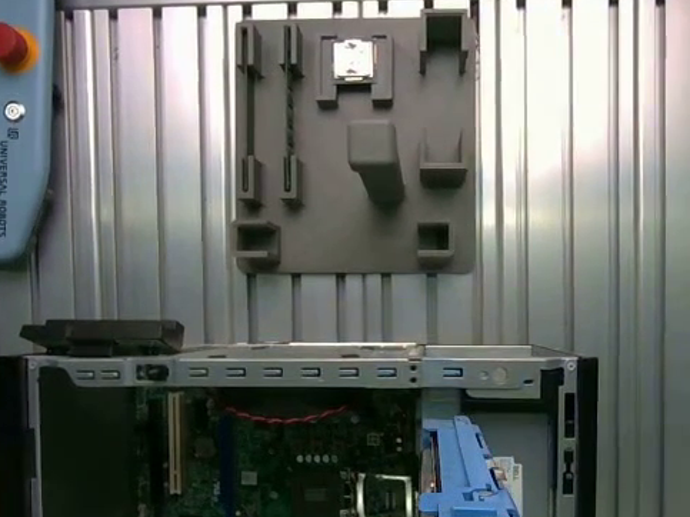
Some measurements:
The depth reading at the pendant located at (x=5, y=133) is 46.6 cm.
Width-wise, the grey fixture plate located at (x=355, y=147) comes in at 20.2 cm.
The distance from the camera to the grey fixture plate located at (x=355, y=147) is 34.9 cm.
